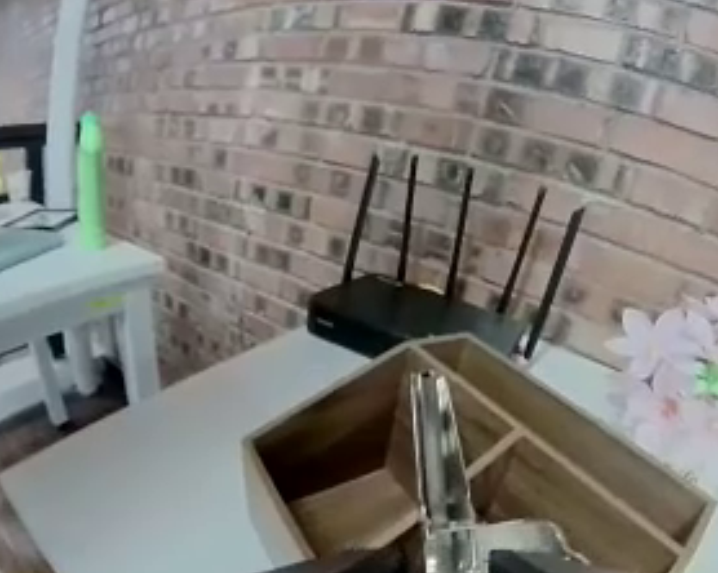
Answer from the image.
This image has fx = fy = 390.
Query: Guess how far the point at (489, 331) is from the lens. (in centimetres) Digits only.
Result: 45.4
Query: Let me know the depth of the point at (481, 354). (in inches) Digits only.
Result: 10.0
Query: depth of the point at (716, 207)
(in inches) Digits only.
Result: 15.3
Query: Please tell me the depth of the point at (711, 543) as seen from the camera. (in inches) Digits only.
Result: 7.7
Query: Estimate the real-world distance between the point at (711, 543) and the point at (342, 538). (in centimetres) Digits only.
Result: 31.5
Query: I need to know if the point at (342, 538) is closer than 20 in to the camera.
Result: yes
